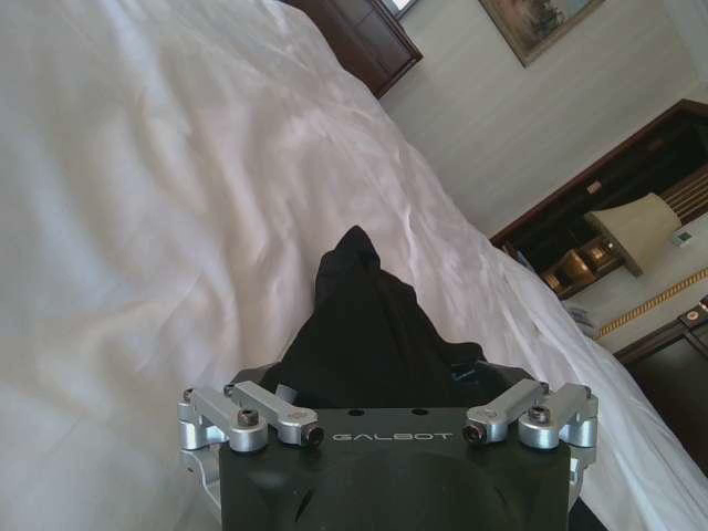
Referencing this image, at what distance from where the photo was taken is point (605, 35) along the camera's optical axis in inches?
114.99

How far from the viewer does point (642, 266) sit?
87.17 inches

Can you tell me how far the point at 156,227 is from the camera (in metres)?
0.224

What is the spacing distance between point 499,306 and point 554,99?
281.6 cm

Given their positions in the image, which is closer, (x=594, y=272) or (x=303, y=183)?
(x=303, y=183)

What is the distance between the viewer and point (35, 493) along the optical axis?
120 millimetres

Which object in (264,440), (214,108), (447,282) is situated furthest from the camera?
(447,282)

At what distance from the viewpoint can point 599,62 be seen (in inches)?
118.19

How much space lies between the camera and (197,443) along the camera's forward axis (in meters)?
0.153

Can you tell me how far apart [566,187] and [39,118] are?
144.55 inches

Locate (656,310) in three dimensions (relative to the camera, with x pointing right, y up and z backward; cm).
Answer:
(148.4, -19.0, -213.4)

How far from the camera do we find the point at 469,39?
2.946 metres

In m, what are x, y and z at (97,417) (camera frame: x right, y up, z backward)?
(-0.087, -0.049, -0.146)

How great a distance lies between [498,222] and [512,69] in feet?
3.857

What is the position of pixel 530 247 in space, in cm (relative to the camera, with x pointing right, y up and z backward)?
(142.3, 20.0, -354.9)

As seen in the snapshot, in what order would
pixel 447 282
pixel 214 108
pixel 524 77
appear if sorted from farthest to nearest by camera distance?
pixel 524 77, pixel 447 282, pixel 214 108

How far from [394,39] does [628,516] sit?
2588 mm

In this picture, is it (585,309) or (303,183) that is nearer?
(303,183)

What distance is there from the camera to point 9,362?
0.431 feet

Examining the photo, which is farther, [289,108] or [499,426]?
[289,108]

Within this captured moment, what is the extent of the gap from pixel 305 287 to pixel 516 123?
10.973 feet

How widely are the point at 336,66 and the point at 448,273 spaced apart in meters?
0.722

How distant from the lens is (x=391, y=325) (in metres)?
0.358
